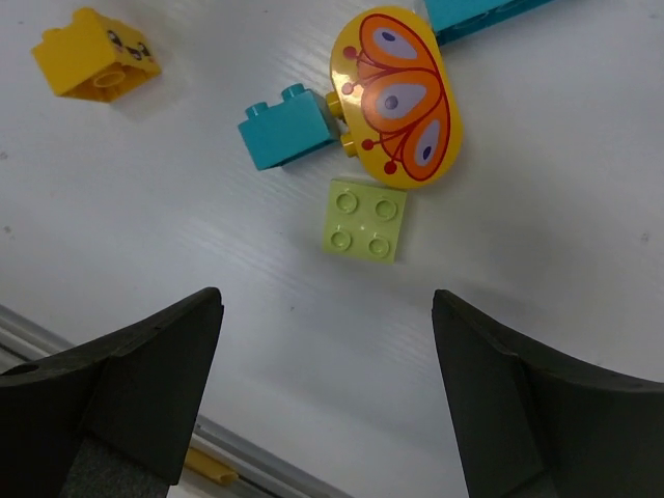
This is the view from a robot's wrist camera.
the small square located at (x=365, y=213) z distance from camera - 7 in
